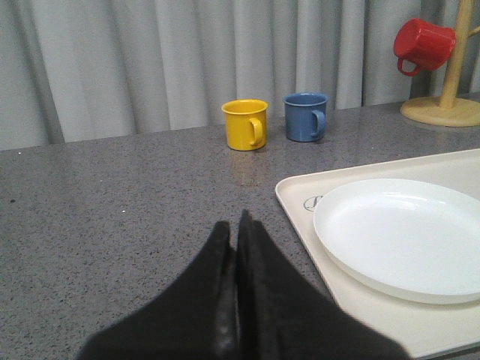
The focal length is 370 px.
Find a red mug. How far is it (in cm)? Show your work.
Position in the image: (425, 44)
Endpoints: (394, 41), (448, 57)
Span in the image = √((448 - 394)² + (57 - 41)²) = 56 px
Real span ≈ 9.3 cm
Depth = focal length · real span / span in the image = 370 · 9.3 / 56 = 61.4 cm
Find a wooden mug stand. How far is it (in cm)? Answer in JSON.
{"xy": [445, 110], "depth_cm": 69.7}
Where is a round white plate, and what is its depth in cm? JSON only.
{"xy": [403, 236], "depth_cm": 37.9}
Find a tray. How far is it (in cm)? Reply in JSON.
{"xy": [430, 330], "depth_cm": 28.0}
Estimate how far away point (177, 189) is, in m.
0.510
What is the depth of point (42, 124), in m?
0.696
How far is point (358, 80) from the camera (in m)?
0.764
